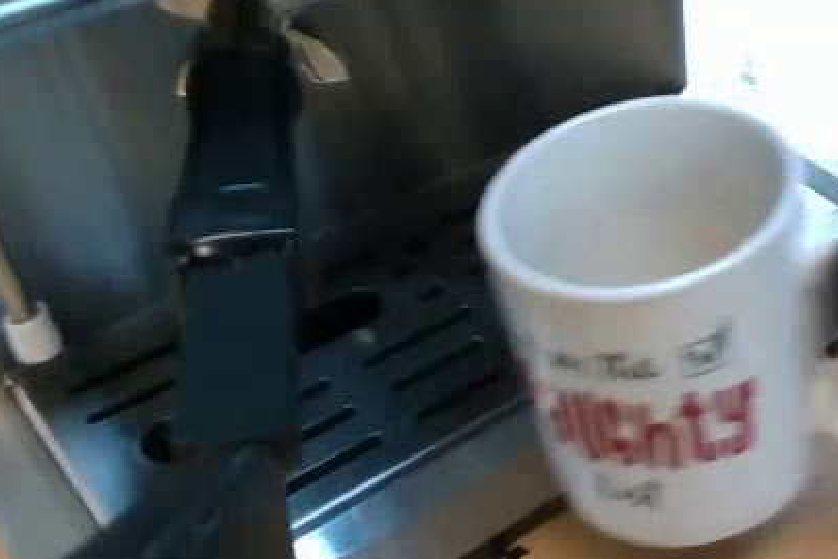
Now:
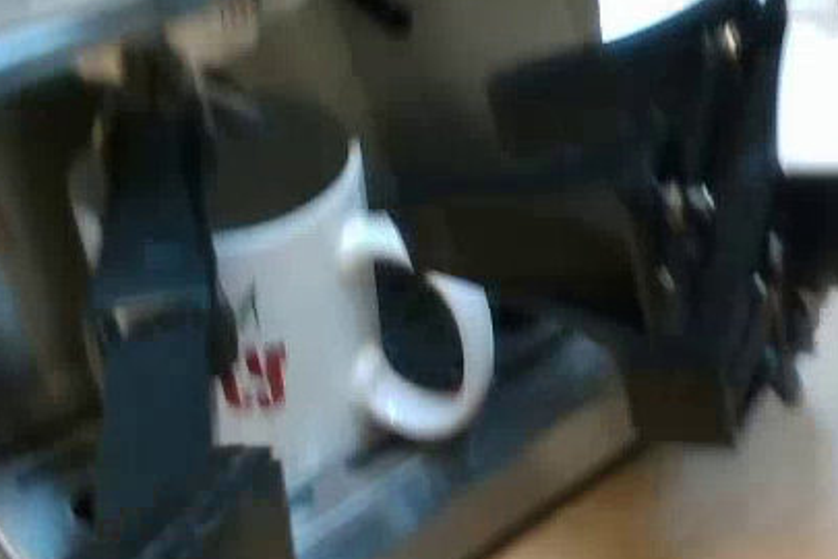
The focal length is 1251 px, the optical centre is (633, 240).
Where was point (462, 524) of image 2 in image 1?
[526, 484]
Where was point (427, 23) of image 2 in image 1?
out of view
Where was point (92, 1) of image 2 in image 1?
out of view
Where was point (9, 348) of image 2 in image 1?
[91, 288]
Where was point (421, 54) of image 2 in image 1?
[502, 14]
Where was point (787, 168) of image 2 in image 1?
moved
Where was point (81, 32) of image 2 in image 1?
out of view
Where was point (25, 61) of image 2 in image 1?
out of view
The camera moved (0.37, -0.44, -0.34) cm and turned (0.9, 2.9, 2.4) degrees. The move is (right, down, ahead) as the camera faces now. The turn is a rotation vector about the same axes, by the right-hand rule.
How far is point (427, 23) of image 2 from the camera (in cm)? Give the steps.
In image 1: out of view, so can't triangulate
Depth by eye ≈ 46.2 cm
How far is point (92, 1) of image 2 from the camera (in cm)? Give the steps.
In image 1: out of view, so can't triangulate
Depth by eye ≈ 25.6 cm
